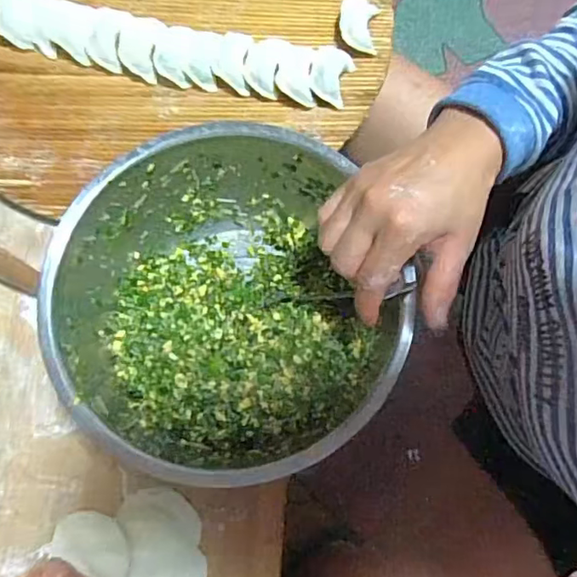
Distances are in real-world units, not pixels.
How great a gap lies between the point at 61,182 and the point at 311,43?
256 millimetres

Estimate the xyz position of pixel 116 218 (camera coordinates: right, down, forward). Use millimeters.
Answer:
(-128, -53, 426)

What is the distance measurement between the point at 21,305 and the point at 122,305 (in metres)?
0.10

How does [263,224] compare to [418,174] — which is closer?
[418,174]

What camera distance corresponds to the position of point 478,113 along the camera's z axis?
340 mm

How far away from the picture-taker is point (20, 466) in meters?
0.44

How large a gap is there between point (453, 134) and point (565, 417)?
0.600ft

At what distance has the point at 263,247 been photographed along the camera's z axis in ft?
1.57

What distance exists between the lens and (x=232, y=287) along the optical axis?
45.0cm

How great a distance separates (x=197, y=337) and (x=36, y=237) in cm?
18.5

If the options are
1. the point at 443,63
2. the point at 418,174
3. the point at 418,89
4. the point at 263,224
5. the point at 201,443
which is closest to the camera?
the point at 418,174

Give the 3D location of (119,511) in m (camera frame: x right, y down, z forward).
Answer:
(-0.125, 0.167, 0.422)

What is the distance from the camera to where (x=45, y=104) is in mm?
504

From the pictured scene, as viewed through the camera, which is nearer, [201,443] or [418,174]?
[418,174]

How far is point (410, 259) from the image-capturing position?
332 millimetres

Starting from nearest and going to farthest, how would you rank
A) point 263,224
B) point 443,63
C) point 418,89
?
point 263,224 < point 418,89 < point 443,63

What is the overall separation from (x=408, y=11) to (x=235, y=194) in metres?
0.89

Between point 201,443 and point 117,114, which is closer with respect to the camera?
point 201,443

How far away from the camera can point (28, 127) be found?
1.635 ft

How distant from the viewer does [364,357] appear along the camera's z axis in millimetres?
404

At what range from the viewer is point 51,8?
0.51 meters

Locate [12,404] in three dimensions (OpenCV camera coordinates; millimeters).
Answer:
(-217, 93, 455)

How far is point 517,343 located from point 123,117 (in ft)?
1.26
